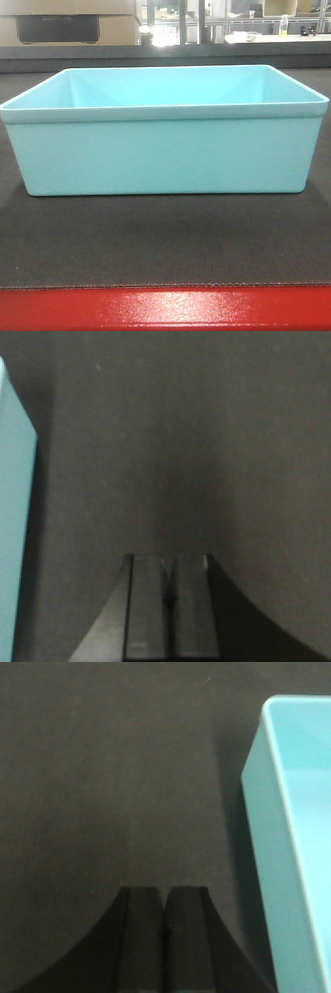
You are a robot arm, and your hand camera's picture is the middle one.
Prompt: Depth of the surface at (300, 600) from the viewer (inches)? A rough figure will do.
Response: 11 in or so.

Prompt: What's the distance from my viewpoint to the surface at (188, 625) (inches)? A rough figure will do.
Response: Somewhere near 3 in.

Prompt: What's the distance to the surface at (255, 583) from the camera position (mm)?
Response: Estimated at 288 mm.

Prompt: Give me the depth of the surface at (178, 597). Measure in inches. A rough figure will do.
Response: Close to 3 in.

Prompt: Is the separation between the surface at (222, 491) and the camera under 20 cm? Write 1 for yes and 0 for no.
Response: 0

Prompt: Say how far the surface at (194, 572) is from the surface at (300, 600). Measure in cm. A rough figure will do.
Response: Roughly 23 cm.

